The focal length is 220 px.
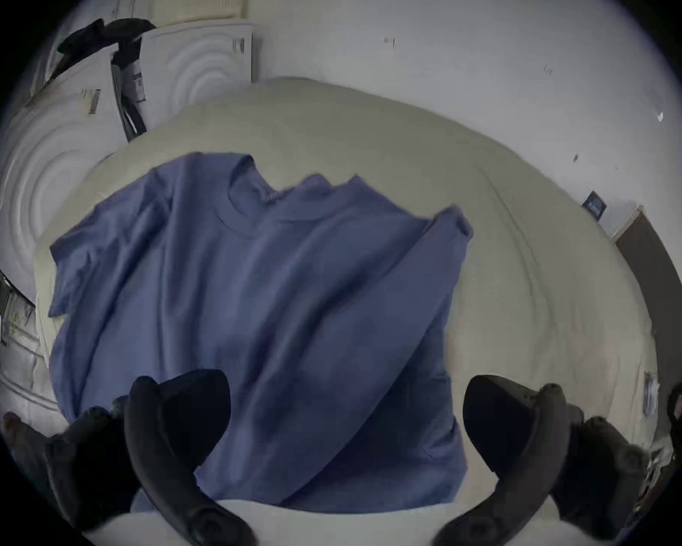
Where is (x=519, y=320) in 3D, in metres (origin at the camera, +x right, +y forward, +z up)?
(0.156, 0.142, -0.041)

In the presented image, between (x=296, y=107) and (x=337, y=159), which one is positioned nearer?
(x=337, y=159)

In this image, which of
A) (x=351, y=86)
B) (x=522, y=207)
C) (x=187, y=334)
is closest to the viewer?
(x=187, y=334)

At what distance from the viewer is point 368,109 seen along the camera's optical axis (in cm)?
42.5

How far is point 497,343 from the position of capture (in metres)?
0.128

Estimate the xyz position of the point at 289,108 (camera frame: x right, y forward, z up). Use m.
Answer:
(-0.110, 0.357, 0.343)

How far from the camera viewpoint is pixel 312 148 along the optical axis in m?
0.247

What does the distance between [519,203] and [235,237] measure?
1.385 feet

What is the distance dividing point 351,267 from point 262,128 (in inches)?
11.77

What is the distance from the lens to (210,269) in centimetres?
13.8

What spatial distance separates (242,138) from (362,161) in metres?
0.181

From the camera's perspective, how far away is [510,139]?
60.9 centimetres

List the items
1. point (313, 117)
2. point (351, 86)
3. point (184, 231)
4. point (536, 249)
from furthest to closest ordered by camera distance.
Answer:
point (351, 86)
point (313, 117)
point (536, 249)
point (184, 231)

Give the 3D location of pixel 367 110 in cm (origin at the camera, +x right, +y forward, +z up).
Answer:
(6.0, 41.7, 39.0)

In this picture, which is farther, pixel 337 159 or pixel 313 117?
pixel 313 117

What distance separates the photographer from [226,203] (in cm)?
16.8

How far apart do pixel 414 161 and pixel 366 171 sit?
9.3 centimetres

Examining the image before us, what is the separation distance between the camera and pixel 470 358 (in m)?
0.121

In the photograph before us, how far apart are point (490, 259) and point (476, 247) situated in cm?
1.9

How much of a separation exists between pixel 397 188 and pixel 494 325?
0.543 ft

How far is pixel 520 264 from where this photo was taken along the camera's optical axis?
0.598 ft

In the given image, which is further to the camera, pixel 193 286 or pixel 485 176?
pixel 485 176

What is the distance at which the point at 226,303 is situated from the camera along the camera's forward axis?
0.414 ft
